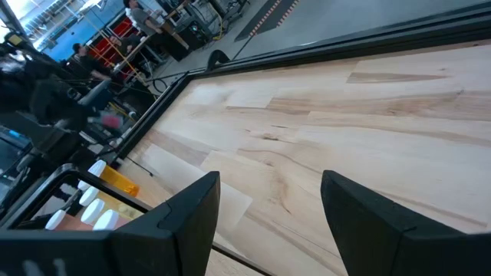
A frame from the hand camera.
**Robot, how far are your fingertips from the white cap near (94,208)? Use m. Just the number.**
0.234

